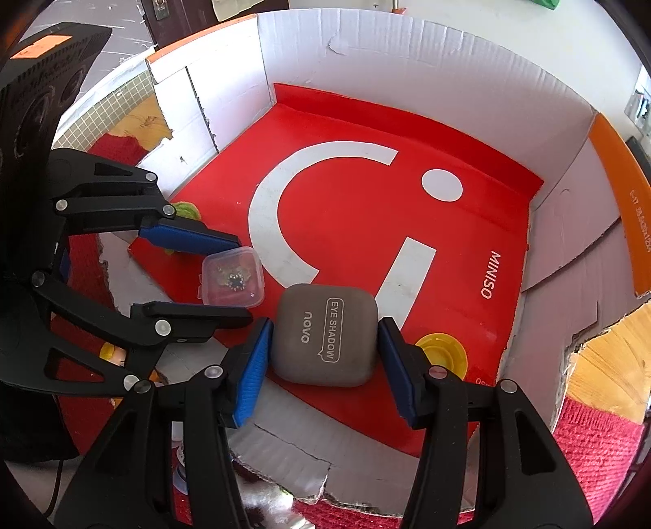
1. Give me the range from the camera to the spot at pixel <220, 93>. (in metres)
0.159 metres.
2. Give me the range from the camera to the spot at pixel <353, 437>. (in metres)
0.090 metres.
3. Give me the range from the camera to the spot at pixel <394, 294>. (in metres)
0.129 metres.
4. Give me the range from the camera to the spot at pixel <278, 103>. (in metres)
0.212 metres.
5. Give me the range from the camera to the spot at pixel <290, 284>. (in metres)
0.135 metres.
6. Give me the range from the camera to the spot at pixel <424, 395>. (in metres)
0.067 metres.
